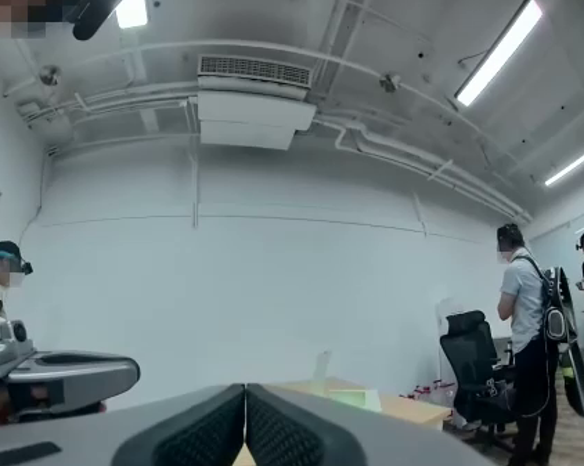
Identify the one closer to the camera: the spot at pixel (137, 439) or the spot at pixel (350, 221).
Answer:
The spot at pixel (137, 439)
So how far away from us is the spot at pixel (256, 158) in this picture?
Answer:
2.24 m
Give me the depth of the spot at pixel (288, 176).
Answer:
2.23 m
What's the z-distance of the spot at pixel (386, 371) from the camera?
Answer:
1.60 m
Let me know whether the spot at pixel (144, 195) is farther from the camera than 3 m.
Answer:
No
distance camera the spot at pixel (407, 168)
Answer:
2.41 m
